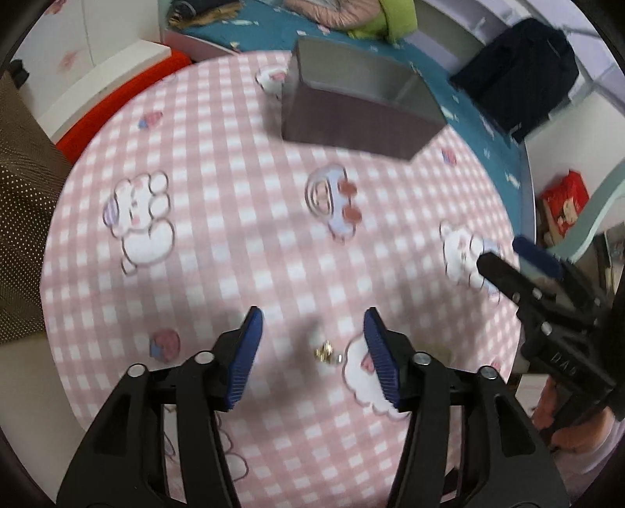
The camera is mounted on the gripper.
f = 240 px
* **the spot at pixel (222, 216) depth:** 164 millimeters
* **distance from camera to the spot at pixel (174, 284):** 142 millimeters
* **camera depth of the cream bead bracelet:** Can't see any cream bead bracelet
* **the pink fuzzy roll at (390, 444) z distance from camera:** Pink fuzzy roll not found
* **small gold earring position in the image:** (327, 351)
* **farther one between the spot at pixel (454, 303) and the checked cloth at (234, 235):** The spot at pixel (454, 303)
